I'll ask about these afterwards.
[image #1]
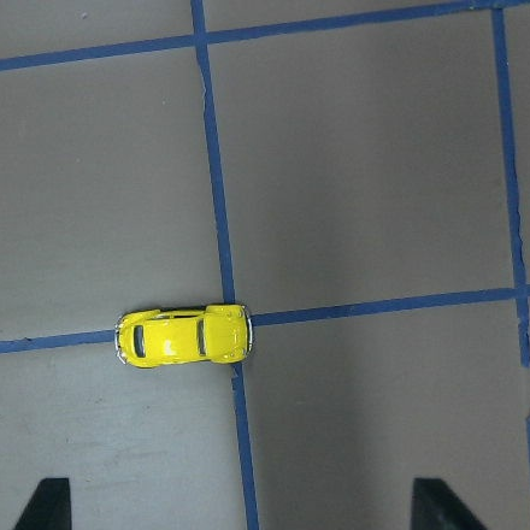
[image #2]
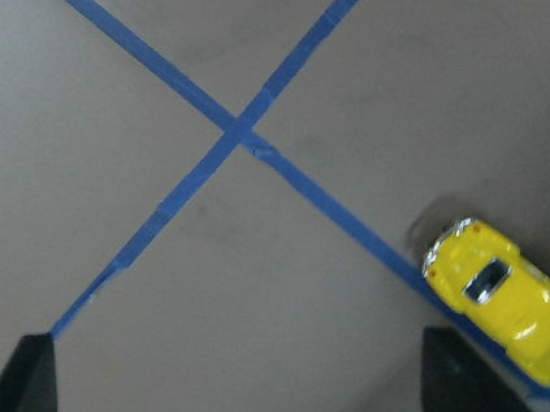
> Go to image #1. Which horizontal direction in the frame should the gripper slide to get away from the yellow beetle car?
Right
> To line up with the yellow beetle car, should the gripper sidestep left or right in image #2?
Right
